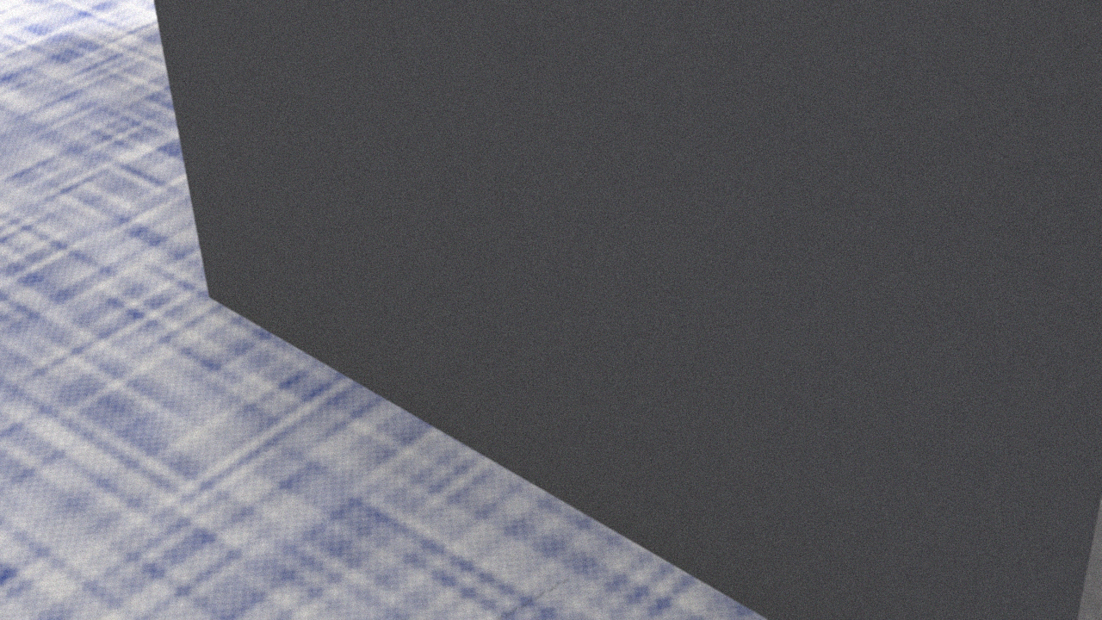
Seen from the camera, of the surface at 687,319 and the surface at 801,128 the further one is the surface at 687,319.
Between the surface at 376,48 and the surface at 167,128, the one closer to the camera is the surface at 376,48.
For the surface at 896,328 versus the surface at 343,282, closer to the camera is the surface at 896,328.
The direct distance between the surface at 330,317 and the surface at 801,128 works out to 0.17 m.
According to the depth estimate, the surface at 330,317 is 0.43 m from the camera.
